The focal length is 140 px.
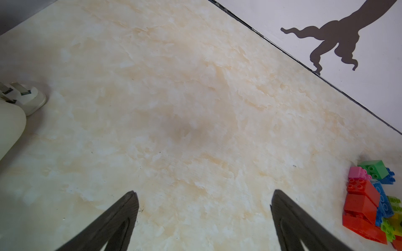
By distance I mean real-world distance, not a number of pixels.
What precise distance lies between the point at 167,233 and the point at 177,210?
0.029 meters

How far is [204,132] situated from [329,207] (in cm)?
29.8

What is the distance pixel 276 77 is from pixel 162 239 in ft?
1.290

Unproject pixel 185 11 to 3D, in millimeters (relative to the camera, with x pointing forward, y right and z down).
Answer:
(340, -42, -247)

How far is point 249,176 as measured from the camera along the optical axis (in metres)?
0.254

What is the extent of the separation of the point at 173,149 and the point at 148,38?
21.2 cm

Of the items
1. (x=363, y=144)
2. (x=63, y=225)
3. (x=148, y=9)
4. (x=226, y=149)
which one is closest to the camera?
(x=63, y=225)

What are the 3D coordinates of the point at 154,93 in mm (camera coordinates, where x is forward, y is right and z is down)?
(249, -84, -43)

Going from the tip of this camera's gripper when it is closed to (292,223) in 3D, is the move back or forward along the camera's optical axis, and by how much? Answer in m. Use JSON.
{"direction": "back", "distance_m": 0.021}

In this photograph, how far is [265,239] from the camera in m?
0.228

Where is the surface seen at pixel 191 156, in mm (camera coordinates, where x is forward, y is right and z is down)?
(234, -18, 56)

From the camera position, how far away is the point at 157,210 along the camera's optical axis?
19.6cm

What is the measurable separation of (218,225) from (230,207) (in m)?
0.031

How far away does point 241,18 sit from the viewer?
1.371ft

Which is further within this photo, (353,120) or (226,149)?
(353,120)

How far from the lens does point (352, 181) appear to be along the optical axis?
0.316m

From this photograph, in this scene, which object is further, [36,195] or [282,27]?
[282,27]

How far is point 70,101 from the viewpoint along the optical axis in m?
0.206

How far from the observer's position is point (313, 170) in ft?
0.999

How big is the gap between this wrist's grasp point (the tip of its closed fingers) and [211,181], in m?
0.143

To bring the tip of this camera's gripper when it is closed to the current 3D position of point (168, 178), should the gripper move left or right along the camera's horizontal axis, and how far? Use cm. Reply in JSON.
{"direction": "left", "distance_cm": 5.2}

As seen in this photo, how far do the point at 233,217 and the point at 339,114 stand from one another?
413mm

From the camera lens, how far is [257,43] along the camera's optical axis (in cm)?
38.5

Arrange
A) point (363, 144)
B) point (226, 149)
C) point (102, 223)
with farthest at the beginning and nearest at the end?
point (363, 144)
point (226, 149)
point (102, 223)

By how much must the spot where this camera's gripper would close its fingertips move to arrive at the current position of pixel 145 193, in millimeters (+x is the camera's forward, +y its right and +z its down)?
(103, -80, 46)

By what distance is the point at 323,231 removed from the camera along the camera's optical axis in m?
0.062

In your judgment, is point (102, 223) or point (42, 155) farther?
point (42, 155)
